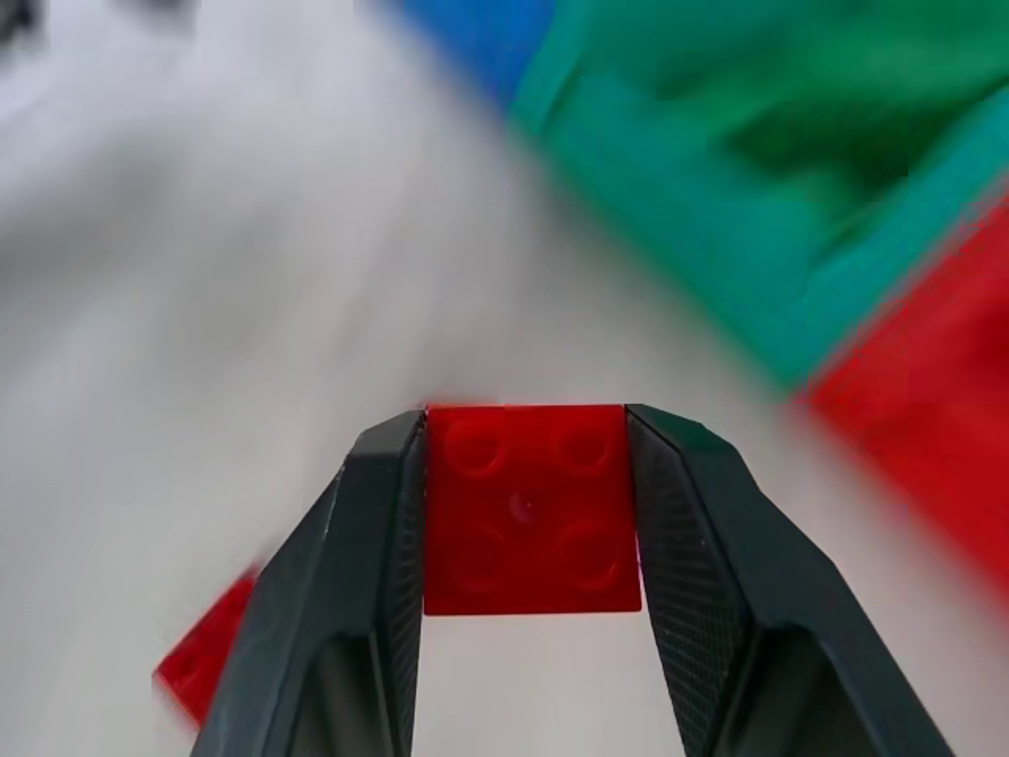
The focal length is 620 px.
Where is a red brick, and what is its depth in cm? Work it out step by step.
Location: (533, 508)
Edges: (529, 405), (532, 613)
Size in the image = sqrt((532 - 529)**2 + (613 - 405)**2) = 208 px
Actual size ~ 3.0 cm
Depth = focal length * actual size / size in the image = 620 * 3.0 / 208 = 8.9 cm
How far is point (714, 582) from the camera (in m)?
0.061
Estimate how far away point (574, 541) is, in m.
0.088
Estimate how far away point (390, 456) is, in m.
0.076
